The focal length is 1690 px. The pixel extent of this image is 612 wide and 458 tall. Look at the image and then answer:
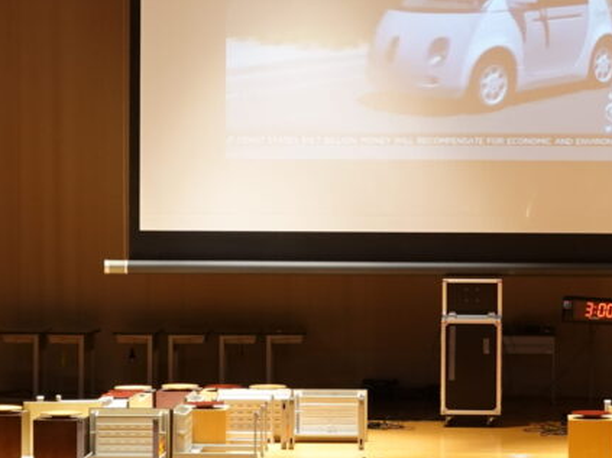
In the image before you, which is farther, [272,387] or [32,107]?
[32,107]

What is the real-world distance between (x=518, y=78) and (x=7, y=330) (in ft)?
15.9

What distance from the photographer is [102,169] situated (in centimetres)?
1472

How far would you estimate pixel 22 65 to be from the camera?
1470 centimetres

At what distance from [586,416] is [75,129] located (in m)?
5.84

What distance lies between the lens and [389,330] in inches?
569

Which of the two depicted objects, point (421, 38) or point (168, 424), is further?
point (421, 38)

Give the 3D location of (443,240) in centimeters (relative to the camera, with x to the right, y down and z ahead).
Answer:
(105, 9, 1294)

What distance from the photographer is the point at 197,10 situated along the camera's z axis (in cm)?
1312

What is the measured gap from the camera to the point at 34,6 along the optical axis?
1468cm

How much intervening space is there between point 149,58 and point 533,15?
117 inches

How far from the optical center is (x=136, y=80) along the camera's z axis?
1311 cm

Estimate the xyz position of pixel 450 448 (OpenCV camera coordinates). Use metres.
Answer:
(0.99, 1.51, 11.56)

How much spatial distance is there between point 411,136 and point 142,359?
10.7 feet

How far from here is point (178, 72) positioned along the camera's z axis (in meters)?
13.1

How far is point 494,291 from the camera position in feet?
40.9

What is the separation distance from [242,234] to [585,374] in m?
3.31

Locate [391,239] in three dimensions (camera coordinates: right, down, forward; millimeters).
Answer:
(653, 78, 12961)

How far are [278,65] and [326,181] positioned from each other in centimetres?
96

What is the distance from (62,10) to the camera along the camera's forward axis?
48.1 feet

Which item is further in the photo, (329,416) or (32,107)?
(32,107)
